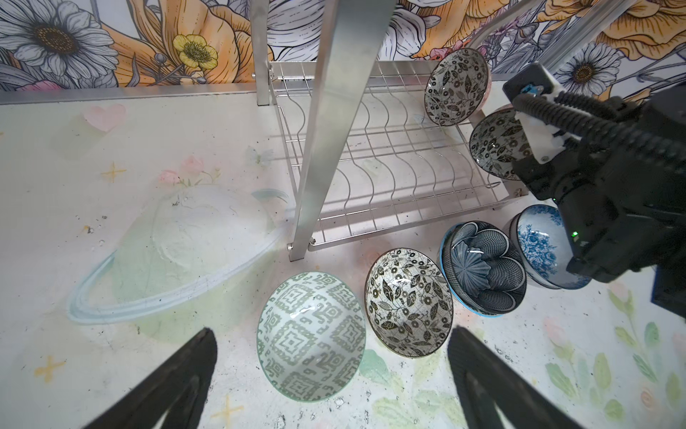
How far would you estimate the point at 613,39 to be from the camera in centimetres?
54.0

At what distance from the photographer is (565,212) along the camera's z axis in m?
0.217

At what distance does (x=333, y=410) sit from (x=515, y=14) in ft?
1.893

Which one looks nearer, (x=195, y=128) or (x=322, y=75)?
(x=322, y=75)

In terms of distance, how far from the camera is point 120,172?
0.335 meters

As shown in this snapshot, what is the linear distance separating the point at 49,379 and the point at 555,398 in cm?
62.1

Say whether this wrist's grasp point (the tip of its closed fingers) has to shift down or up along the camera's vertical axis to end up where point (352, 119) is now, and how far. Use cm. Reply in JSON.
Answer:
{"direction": "up", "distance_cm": 8.9}

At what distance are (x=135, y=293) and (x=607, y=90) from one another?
0.985 meters

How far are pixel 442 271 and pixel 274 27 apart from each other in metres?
0.431

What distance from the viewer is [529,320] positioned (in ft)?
1.253

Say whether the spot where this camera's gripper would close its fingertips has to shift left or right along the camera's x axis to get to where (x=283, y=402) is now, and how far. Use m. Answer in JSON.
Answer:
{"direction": "left", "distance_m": 0.058}

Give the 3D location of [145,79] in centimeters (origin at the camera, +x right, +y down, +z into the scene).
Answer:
(-31.8, -20.1, 40.6)

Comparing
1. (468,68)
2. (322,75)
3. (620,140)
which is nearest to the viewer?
(322,75)

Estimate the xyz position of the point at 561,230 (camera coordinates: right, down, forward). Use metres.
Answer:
(0.361, 0.035, 0.383)

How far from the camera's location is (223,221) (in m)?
0.340

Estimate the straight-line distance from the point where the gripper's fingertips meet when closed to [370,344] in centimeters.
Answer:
26.1

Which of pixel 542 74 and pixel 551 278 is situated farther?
pixel 551 278

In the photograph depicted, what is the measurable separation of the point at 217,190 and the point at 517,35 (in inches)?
28.12

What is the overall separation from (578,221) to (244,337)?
0.357 meters

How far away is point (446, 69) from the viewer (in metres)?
0.444

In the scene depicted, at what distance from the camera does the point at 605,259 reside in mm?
195

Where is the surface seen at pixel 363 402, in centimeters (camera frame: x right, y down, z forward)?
(3.5, 22.4, 29.6)

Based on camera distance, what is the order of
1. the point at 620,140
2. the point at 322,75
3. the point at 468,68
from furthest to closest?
the point at 468,68, the point at 620,140, the point at 322,75

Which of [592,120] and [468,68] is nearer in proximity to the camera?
[592,120]

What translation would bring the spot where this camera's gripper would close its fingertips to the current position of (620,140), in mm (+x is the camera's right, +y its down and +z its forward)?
(192, -92, 67)

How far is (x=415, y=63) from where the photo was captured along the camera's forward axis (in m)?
0.471

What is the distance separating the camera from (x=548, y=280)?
0.364 meters
